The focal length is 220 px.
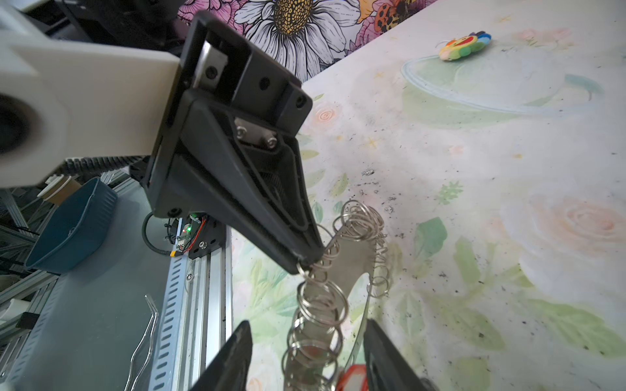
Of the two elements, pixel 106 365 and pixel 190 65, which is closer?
pixel 190 65

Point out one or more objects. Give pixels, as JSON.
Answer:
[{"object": "blue bowl", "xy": [71, 226]}]

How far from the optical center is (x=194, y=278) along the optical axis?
0.354m

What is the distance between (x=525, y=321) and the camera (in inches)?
7.06

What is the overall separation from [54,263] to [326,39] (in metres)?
0.819

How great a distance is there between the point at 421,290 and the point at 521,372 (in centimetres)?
8.3

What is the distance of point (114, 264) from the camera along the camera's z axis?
470 mm

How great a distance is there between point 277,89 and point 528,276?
0.832ft

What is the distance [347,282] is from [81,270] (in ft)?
2.253

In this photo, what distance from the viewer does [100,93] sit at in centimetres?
8.3

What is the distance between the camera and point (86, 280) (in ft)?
1.574

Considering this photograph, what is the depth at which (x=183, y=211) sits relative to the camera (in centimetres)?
13.4

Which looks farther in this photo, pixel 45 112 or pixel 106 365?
pixel 106 365

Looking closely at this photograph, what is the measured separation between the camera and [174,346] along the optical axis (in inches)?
11.89

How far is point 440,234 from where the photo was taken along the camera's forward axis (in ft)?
0.790

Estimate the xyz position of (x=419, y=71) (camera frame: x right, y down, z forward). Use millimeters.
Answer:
(209, -234, 404)

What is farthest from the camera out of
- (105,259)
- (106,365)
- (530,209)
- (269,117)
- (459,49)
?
(105,259)

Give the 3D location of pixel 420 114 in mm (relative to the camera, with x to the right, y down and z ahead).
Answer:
(180, -137, 347)
